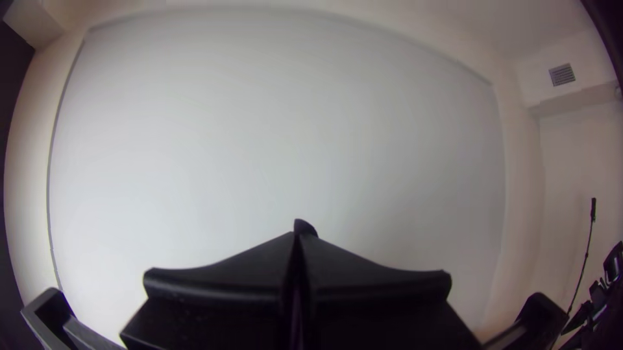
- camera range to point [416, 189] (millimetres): 606
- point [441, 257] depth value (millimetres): 612
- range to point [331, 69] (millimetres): 585
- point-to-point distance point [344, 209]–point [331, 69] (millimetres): 396
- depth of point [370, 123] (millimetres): 593
